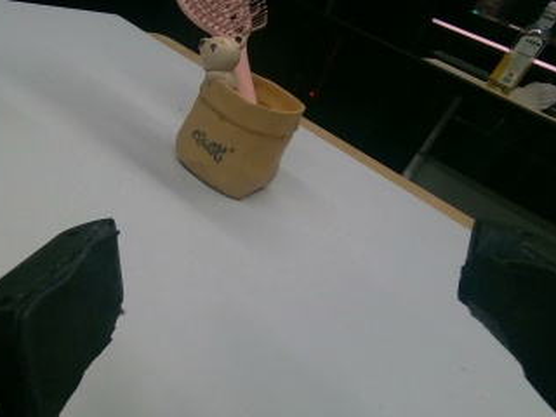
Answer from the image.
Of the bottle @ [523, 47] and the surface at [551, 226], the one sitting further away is the surface at [551, 226].
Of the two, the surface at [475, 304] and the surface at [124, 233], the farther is the surface at [124, 233].
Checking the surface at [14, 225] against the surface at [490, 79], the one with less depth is the surface at [14, 225].
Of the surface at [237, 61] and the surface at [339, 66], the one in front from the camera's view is the surface at [237, 61].
